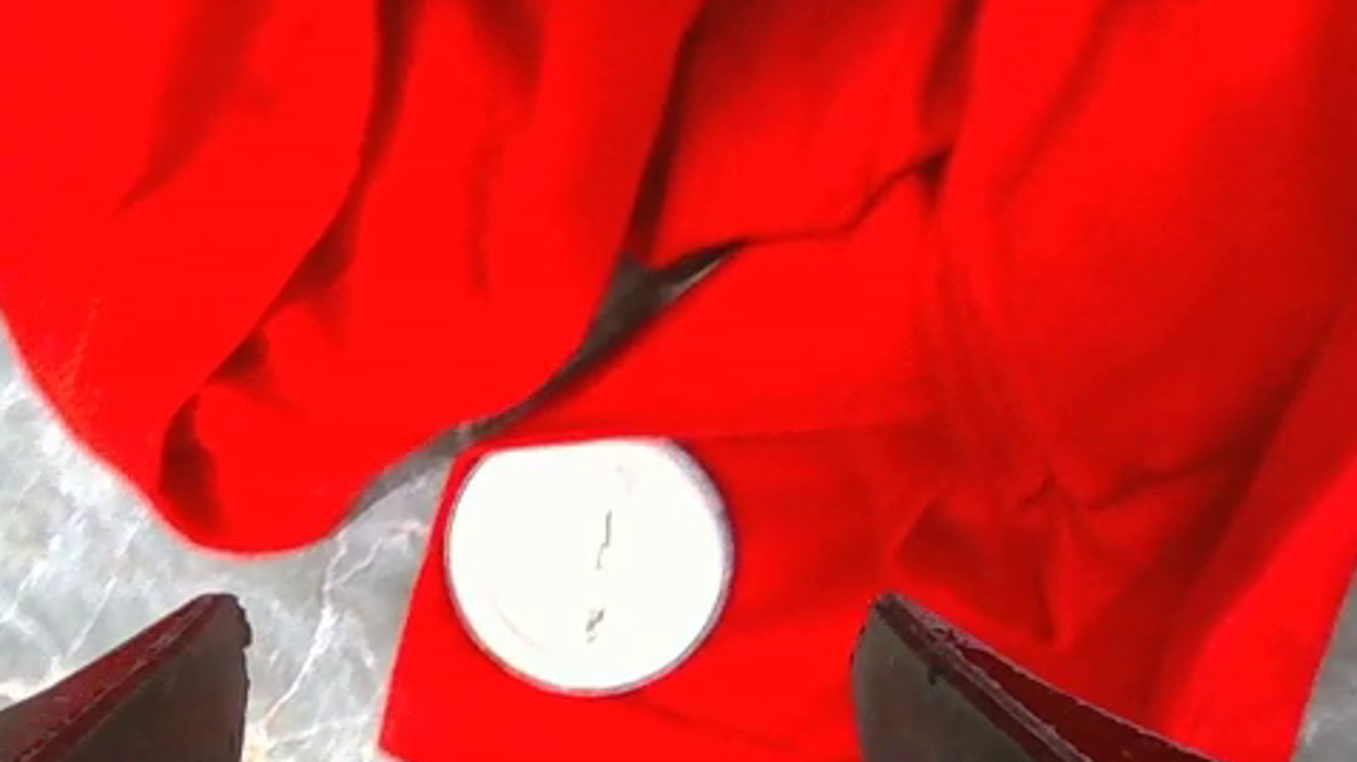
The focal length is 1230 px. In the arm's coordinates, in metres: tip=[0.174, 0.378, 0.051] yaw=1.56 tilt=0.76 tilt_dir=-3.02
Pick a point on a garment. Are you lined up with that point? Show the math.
Garment: at (1147, 92)
Where the gripper would land if lowered vertically: (579, 556)
Error right in the picture ≈ 0.071 m
Error up in the picture ≈ 0.064 m
Picture right, in the arm's axes = (cos(yaw), sin(yaw)) = (cos(1.56), sin(1.56)) = (0.011, 1.000)
Picture up, in the arm's axes = (-sin(yaw), cos(yaw)) = (-1.000, 0.011)
Move = error right * picture right + error up * picture up = 0.071 * (0.011, 1.000) + 0.064 * (-1.000, 0.011) = (-0.063, 0.072) m
New position = tip + move = (0.174, 0.378) + (-0.063, 0.072) = (0.111, 0.450) m
Distance to move = sqrt((-0.063)^2 + 0.072^2) = 0.096 m
Lined up (within 0.02 m)? 0.096 >= 0.02, so no
